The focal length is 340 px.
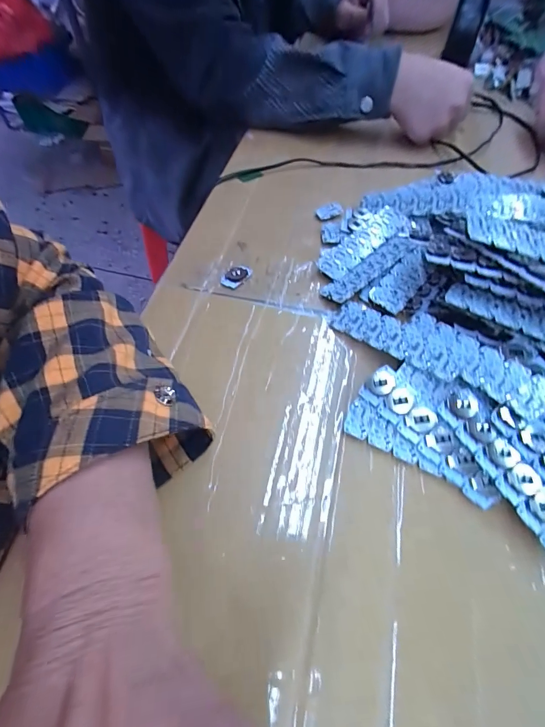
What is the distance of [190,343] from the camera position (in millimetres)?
350

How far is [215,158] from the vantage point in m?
0.66

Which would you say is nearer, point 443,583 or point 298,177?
point 443,583

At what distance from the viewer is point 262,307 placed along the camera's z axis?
0.32 metres

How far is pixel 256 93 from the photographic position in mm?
456

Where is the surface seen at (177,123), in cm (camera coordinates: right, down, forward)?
(-17.5, -44.1, 63.4)

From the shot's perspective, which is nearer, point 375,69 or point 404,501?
point 404,501

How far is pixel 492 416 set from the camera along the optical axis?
227 millimetres

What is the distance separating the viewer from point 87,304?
234 millimetres

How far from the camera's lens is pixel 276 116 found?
483 millimetres

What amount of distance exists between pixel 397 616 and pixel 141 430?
0.576 feet

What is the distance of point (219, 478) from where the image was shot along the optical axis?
230mm

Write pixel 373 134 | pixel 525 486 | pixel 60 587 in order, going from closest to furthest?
1. pixel 60 587
2. pixel 525 486
3. pixel 373 134

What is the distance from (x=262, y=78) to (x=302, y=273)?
0.30 metres

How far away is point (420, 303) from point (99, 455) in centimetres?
26.8

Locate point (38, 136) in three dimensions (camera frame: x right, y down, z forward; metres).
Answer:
(-1.331, -1.290, 1.956)

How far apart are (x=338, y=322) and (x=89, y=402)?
0.20 metres

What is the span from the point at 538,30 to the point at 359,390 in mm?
802

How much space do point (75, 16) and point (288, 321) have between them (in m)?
2.20

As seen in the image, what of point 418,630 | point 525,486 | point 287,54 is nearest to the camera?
point 418,630

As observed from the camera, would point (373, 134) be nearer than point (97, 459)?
No

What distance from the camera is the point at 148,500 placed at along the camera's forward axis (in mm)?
178

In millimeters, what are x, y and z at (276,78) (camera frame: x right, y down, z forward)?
(5, -360, 436)
